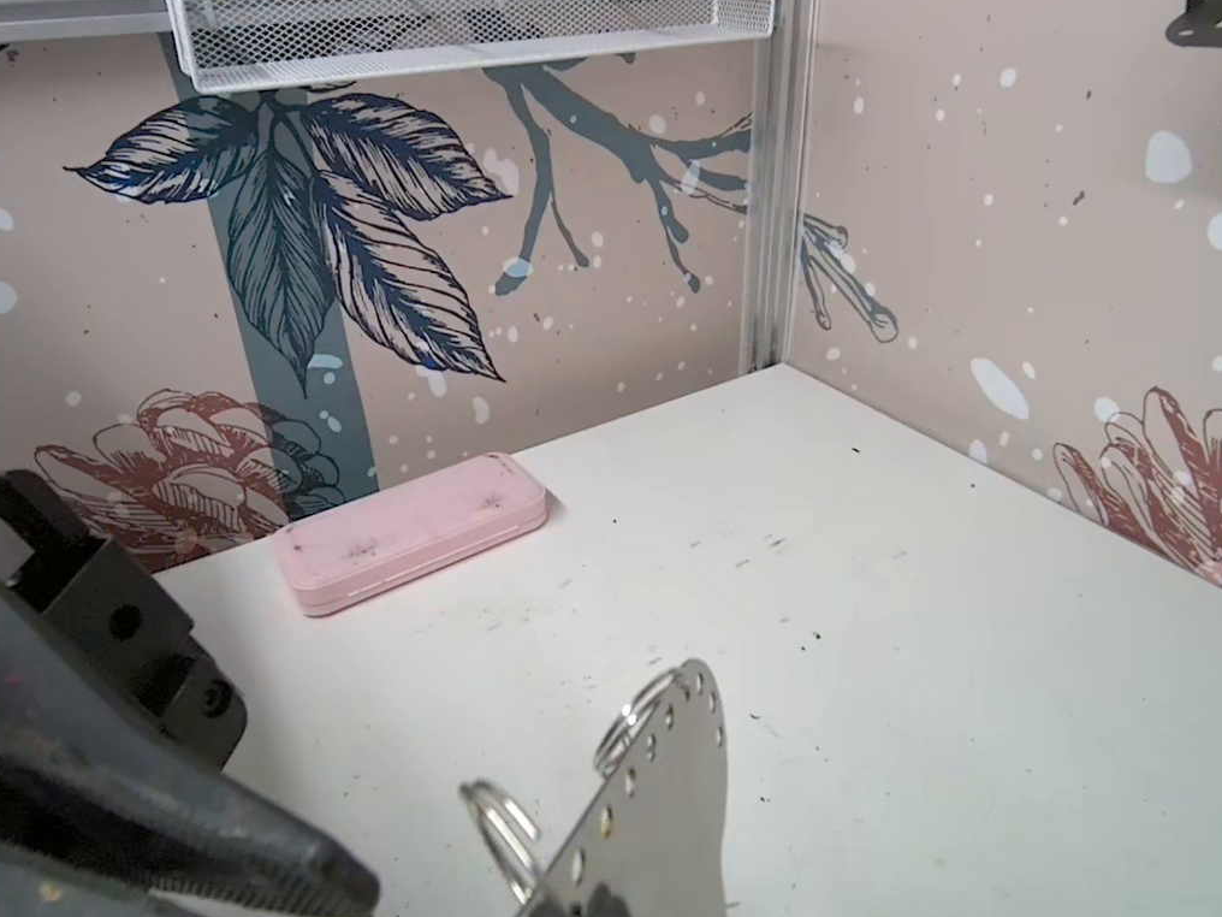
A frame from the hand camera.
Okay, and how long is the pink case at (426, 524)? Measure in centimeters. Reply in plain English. The estimate for the length of the pink case at (426, 524) is 20.2 centimeters.
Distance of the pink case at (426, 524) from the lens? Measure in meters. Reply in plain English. The pink case at (426, 524) sits 0.623 meters from the camera.
